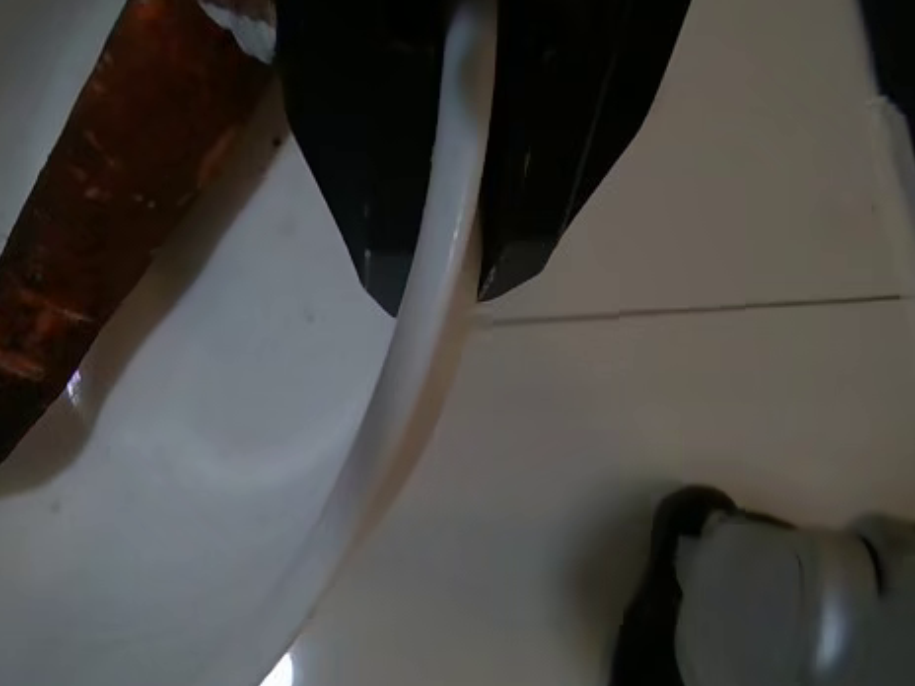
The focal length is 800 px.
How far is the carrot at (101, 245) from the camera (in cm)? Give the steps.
True size ~ 2.2 cm
Edge pixels: (24, 206), (145, 268)
Size in pixels = sqrt((145 - 24)**2 + (268 - 206)**2) = 136 px
Distance = focal length * true size / size in pixels = 800 * 2.2 / 136 = 12.9 cm
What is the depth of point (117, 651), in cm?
12.5
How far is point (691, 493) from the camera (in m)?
0.572
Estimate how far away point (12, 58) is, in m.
0.163
